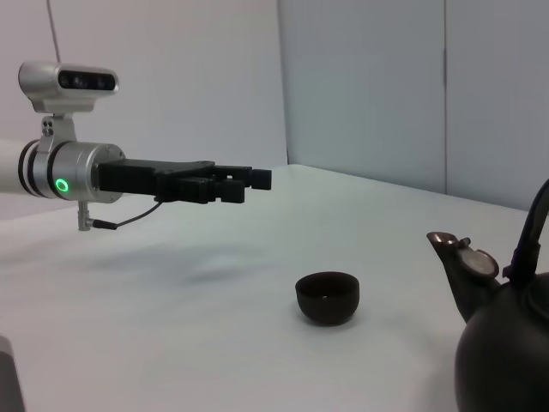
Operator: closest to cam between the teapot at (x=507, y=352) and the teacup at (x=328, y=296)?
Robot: the teapot
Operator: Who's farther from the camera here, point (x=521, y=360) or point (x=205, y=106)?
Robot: point (x=205, y=106)
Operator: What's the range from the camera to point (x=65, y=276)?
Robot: 55.6 cm
